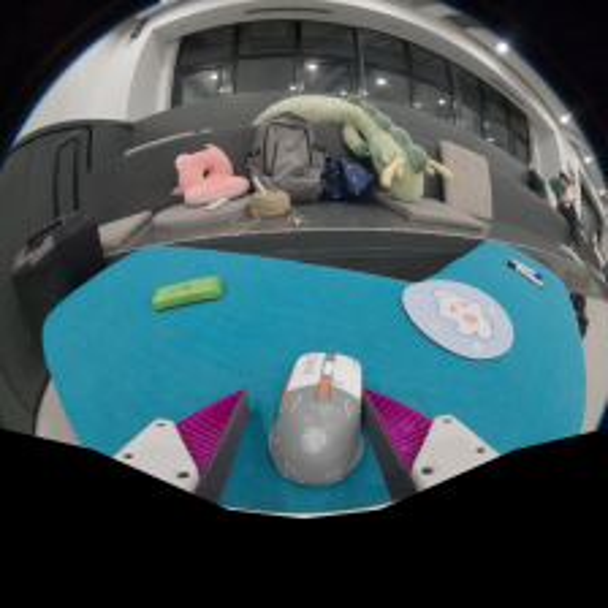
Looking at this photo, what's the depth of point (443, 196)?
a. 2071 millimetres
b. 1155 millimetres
b

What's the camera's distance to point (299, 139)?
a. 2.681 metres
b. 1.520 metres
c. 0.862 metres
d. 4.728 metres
c

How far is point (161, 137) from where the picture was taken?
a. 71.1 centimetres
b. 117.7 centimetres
b

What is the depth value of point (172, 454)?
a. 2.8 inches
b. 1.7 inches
a

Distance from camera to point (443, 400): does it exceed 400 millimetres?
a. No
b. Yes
a

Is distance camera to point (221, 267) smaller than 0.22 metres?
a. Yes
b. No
b

